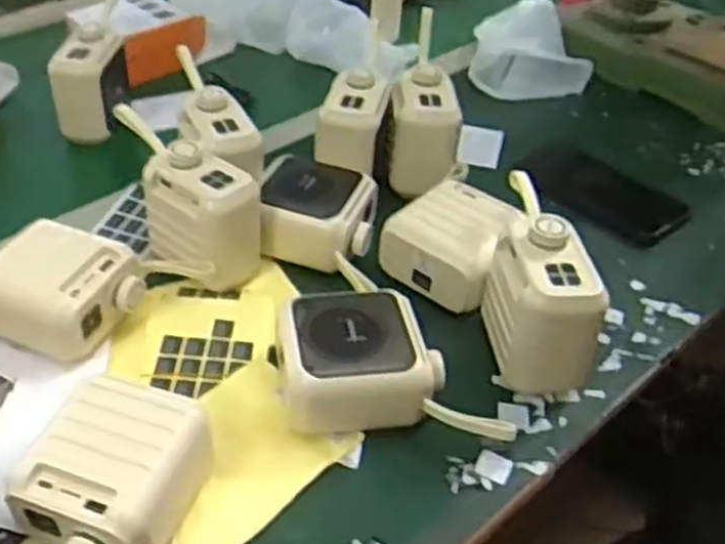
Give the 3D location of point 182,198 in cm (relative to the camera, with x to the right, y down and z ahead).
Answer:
(-13.2, -5.4, 57.2)

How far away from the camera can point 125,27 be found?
817 millimetres

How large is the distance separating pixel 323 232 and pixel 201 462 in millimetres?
215

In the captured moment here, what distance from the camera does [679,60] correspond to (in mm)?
874

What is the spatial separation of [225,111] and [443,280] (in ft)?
0.748

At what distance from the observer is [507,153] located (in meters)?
0.793

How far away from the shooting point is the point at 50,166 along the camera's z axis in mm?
831

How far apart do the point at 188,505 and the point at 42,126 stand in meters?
0.531

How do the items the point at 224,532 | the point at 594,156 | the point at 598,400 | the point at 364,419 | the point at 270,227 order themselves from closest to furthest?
1. the point at 224,532
2. the point at 364,419
3. the point at 598,400
4. the point at 270,227
5. the point at 594,156

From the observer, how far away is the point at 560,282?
51.0 cm

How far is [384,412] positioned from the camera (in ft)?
1.634

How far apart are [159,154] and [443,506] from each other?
322 mm

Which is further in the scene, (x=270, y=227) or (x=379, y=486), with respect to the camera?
(x=270, y=227)

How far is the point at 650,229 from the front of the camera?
2.313 feet

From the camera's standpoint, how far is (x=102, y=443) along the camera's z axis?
17.08 inches

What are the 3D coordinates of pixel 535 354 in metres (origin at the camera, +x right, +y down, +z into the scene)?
(0.110, 0.053, 0.531)

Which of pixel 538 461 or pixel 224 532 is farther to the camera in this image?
pixel 538 461

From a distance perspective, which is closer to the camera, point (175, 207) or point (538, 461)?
point (538, 461)

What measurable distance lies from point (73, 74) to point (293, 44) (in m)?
0.282

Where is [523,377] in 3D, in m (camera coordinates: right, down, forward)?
(0.106, 0.070, 0.545)

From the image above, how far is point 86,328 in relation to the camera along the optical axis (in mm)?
525

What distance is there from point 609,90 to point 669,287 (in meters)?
0.330

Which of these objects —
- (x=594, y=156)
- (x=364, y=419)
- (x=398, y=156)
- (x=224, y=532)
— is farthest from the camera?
(x=594, y=156)
